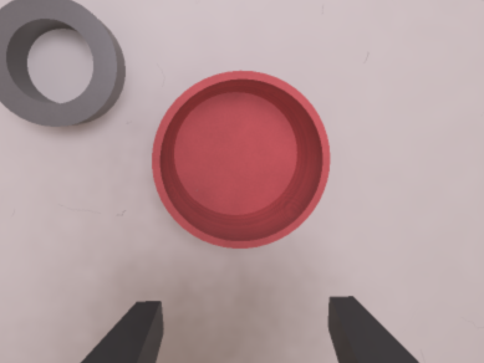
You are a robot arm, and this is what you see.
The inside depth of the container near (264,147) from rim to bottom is 28 mm.
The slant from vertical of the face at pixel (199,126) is 90°.
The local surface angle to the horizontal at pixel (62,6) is 0°.
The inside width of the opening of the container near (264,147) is 66 mm.
